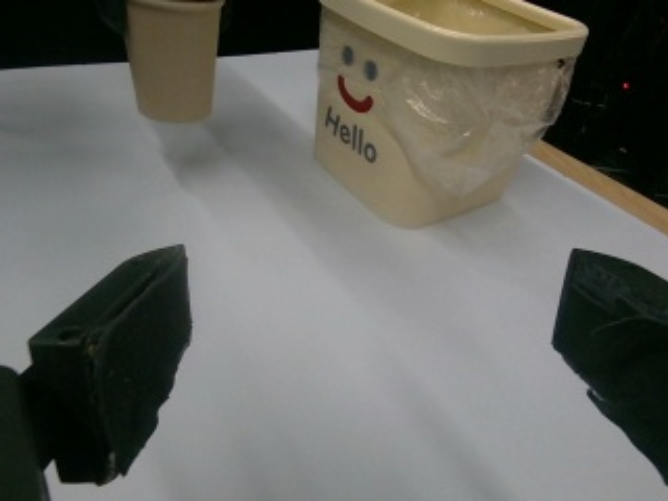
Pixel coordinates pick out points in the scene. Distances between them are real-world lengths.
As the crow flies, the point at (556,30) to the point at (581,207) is 159 millimeters.
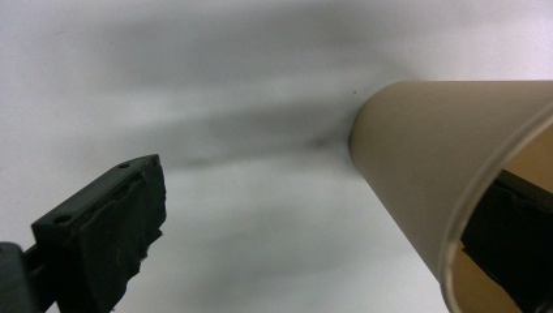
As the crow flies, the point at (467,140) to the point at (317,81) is 72 millimeters.
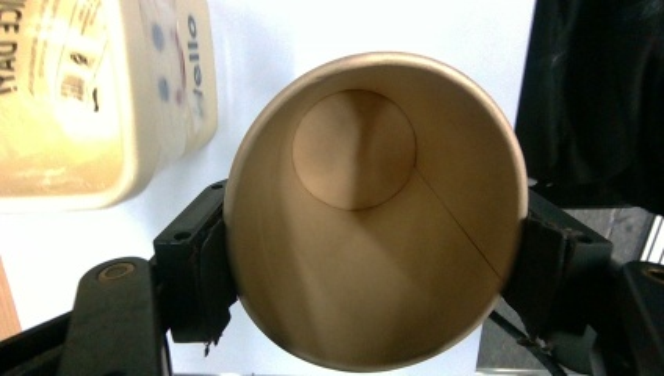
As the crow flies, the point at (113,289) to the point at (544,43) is 343 millimeters.
